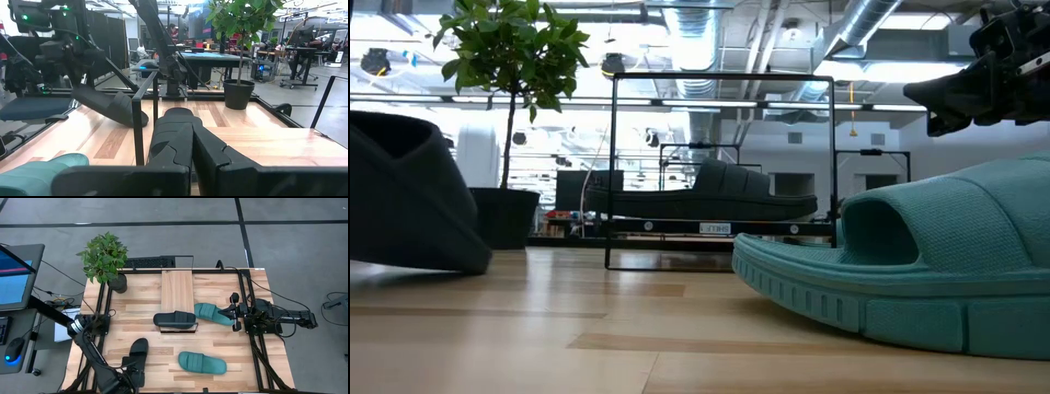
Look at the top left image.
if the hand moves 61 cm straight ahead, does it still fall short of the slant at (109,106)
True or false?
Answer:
false
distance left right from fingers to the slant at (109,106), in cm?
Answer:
Taken left-right from the claw, the slant at (109,106) is located 19.3 cm left.
